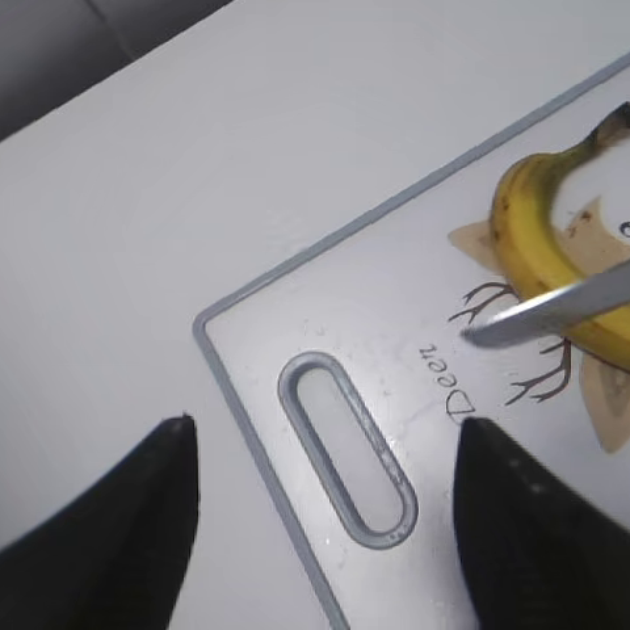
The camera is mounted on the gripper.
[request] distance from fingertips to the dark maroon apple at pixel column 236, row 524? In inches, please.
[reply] I can't answer that: there isn't a dark maroon apple in the photo.
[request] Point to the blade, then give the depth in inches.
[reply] column 604, row 293, 12.6 inches
